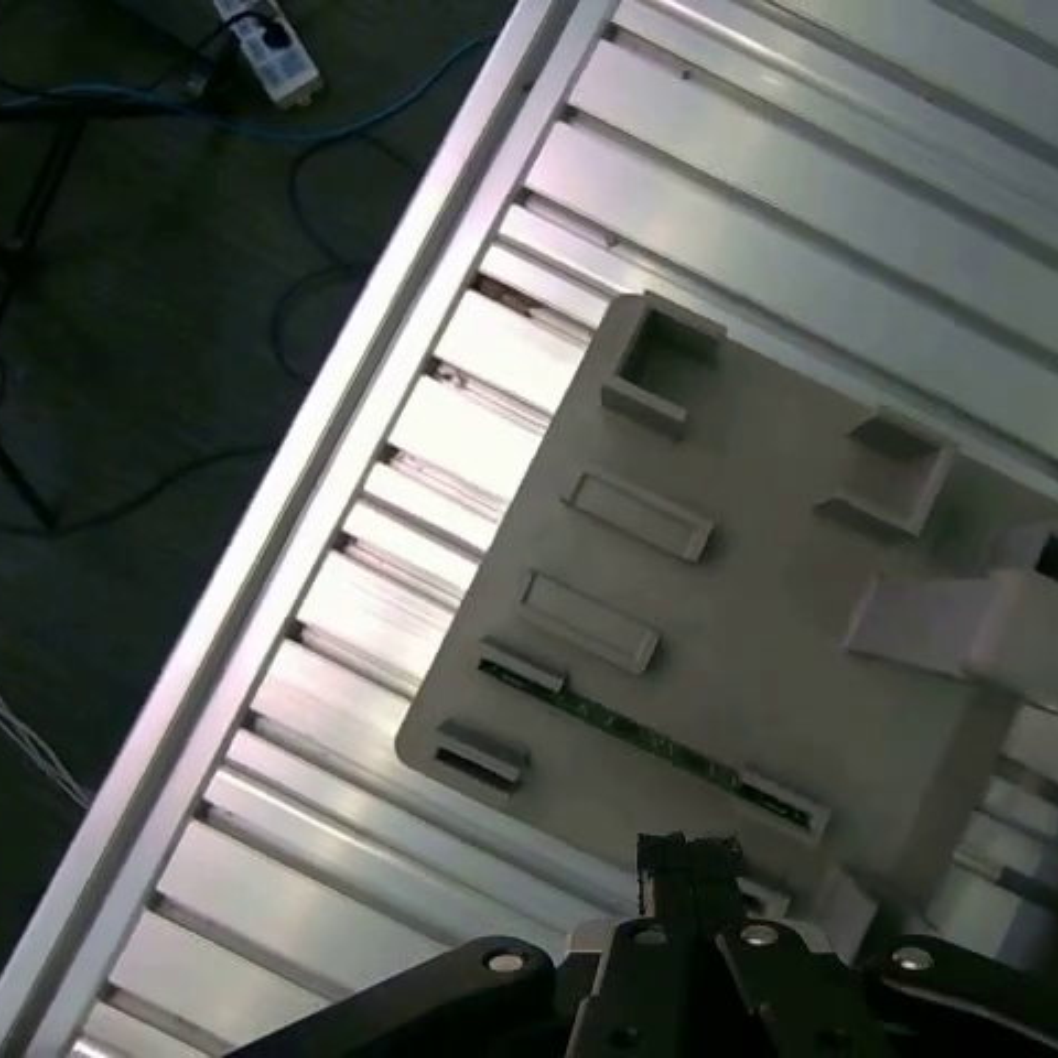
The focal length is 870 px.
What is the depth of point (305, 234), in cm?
118.7
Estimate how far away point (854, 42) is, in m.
0.363
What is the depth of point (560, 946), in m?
0.345
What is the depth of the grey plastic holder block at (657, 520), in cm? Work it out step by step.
Physical span ~ 5.6 cm
Endpoints: (573, 482), (705, 543)
Span in pixels = sqrt((705 - 573)**2 + (543 - 482)**2) = 145 px
Distance from the camera = focal length * physical span / span in pixels = 870 * 5.6 / 145 = 33.6 cm
